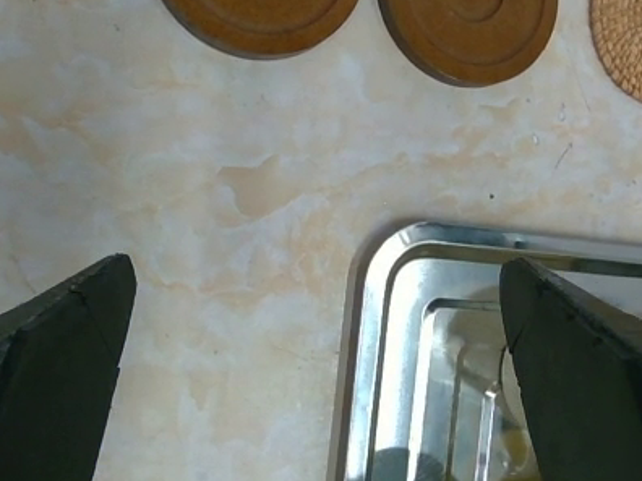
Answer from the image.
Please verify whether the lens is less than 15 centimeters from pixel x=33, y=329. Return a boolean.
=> true
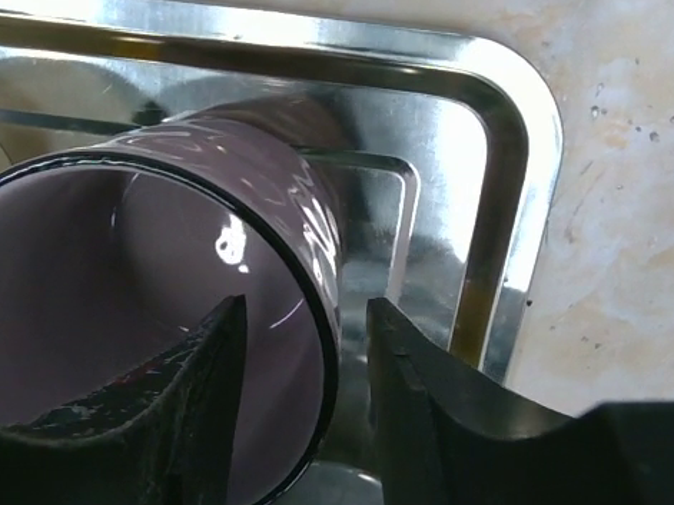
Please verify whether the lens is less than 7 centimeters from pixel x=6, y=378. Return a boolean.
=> false
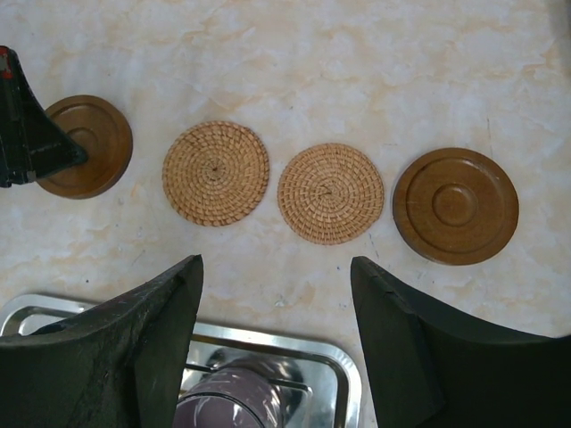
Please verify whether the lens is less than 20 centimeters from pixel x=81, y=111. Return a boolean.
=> false
